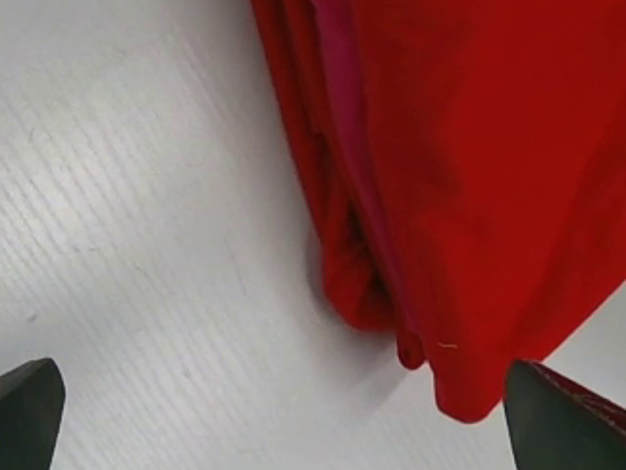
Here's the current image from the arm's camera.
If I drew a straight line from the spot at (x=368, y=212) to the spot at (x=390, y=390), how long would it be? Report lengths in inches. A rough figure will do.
Looks like 3 in.
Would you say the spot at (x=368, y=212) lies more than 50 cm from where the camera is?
No.
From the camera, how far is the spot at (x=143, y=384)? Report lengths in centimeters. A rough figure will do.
About 26 cm from the camera.
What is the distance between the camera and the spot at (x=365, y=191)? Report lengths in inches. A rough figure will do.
11 in.
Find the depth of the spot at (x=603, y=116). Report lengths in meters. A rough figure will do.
Estimated at 0.31 m.
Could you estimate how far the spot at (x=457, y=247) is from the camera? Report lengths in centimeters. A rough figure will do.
The camera is 27 cm from the spot at (x=457, y=247).
